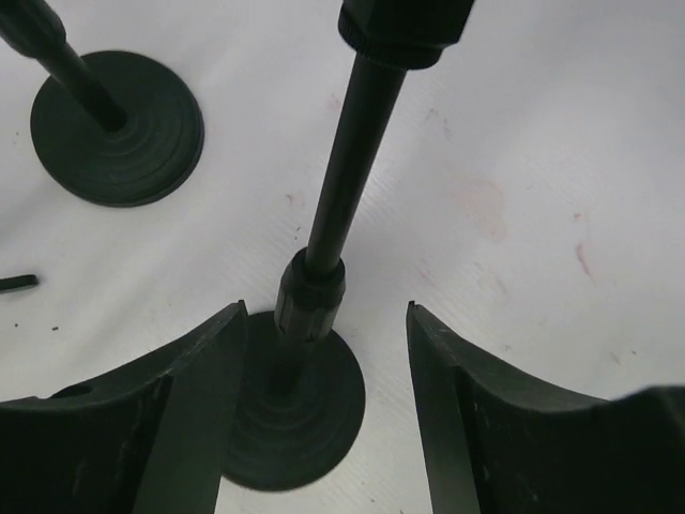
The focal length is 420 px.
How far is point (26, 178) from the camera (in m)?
0.28
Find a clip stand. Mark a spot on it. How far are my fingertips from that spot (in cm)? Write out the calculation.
Where the fingertips would meet: pixel (327, 315), depth ≈ 14.9 cm
Clip stand: pixel (118, 129), depth ≈ 27.8 cm
Forward = object depth - fingertip depth = 27.8 - 14.9 = 12.9 cm
Right of the fingertips ≈ -14.5 cm
Down from the fingertips ≈ -10.8 cm
Total distance = sqrt(forward^2 + right^2 + down^2) = sqrt(12.9^2 + (-14.5)^2 + (-10.8)^2) = 22.2 cm
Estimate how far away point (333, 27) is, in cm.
32.9
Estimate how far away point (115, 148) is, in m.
0.28
